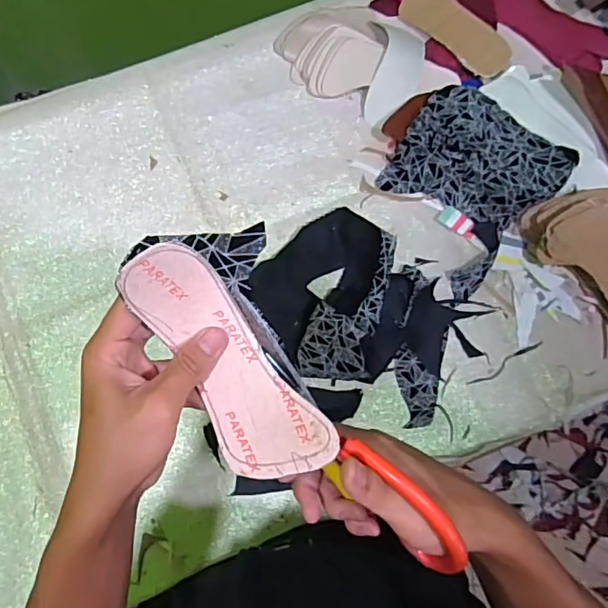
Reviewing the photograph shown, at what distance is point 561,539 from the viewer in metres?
1.296

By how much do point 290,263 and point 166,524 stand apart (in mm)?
319

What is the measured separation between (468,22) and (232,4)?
547mm

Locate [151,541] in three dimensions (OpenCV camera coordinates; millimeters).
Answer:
(-163, 252, 560)

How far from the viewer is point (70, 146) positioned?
63.6 cm

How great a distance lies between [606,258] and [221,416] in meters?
0.499

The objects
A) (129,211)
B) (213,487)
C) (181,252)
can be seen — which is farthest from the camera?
(129,211)

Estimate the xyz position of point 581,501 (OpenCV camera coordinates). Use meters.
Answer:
(0.601, 0.434, 1.312)

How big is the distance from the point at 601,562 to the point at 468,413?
932mm

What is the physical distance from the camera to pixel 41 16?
3.571ft

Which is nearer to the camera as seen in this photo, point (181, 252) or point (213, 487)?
point (181, 252)

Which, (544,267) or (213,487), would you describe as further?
(544,267)

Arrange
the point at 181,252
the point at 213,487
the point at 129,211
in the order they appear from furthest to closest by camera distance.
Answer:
the point at 129,211, the point at 213,487, the point at 181,252

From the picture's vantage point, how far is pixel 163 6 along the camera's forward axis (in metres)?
1.070

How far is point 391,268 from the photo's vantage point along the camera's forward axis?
25.70 inches

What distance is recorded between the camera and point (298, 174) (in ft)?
2.154

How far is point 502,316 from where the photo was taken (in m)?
0.650

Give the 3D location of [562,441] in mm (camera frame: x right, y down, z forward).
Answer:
(576, 310, 1338)

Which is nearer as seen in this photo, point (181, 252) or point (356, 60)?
point (181, 252)

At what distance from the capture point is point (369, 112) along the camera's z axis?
68.2cm

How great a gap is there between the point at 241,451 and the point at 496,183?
46.0 centimetres

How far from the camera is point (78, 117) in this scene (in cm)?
64.2

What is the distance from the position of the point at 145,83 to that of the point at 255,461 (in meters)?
0.525
